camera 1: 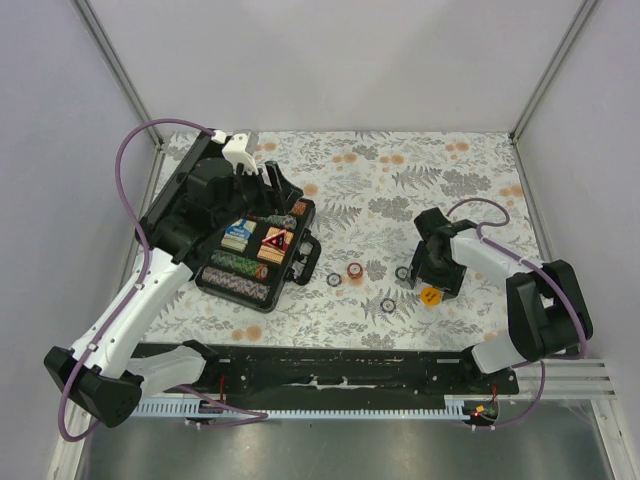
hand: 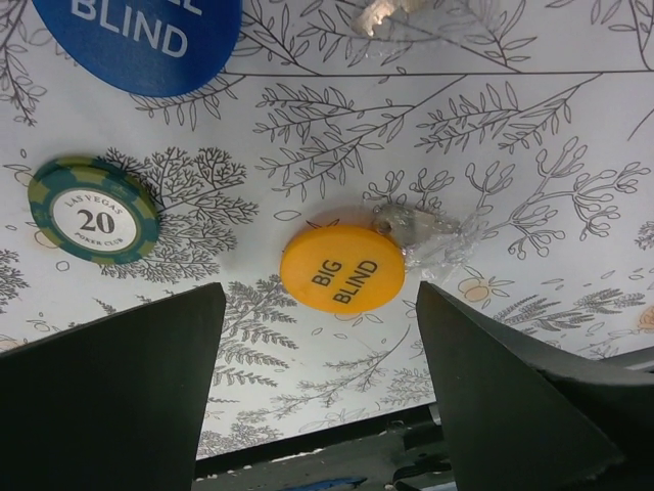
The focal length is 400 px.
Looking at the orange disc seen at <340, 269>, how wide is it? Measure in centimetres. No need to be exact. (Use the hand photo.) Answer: 5 centimeters
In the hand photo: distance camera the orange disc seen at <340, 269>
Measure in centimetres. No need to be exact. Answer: 15 centimeters
